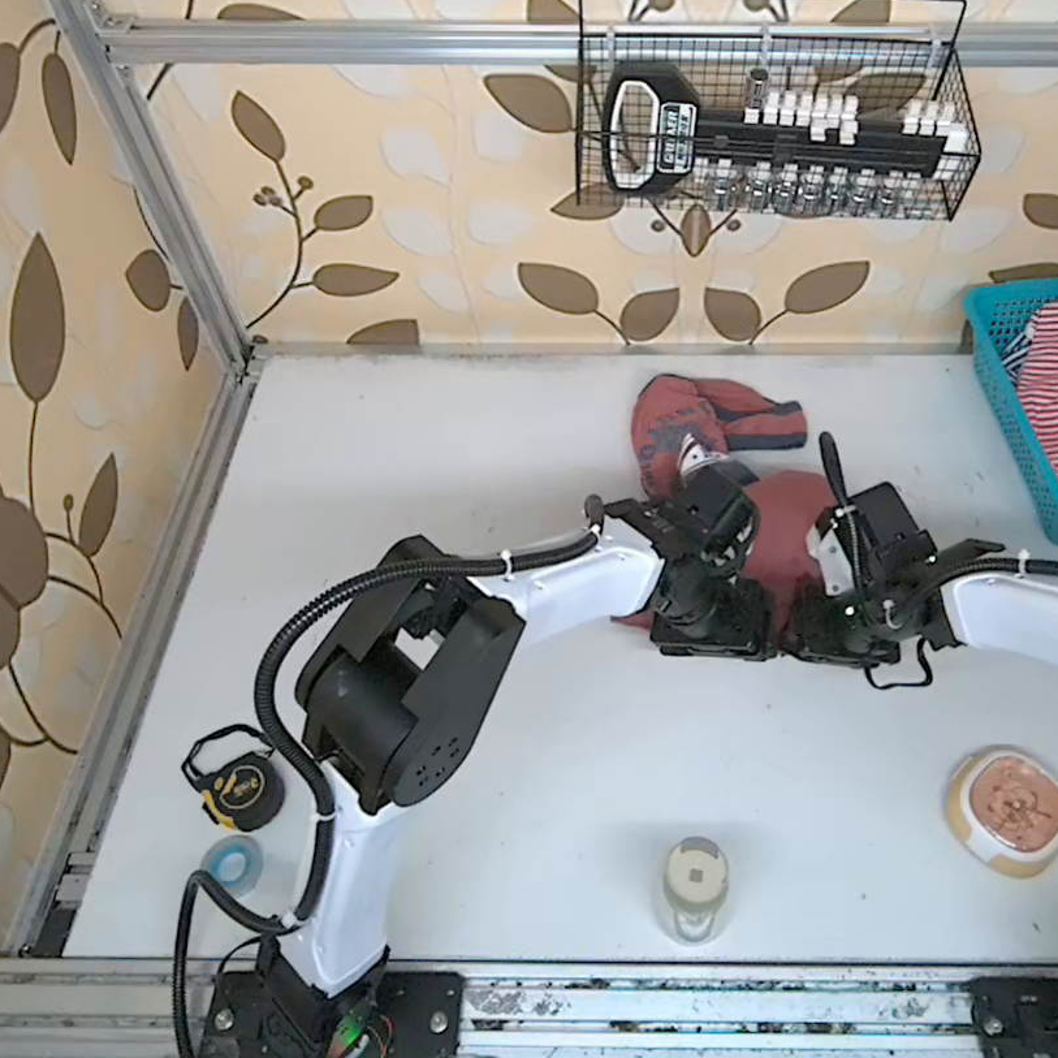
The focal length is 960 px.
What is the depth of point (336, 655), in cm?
54.9
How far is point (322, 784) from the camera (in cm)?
56.9
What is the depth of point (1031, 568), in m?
0.641
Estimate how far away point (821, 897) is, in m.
0.825
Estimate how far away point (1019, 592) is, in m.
0.630
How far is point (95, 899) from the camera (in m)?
0.828
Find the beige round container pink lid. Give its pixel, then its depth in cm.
(1011, 810), 84.0 cm
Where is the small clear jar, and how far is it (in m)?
(694, 894), 0.725 m
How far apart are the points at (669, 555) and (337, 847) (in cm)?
28.7
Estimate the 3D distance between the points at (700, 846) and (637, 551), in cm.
24.8
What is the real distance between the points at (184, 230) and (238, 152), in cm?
13.0
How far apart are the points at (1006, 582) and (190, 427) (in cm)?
99.0
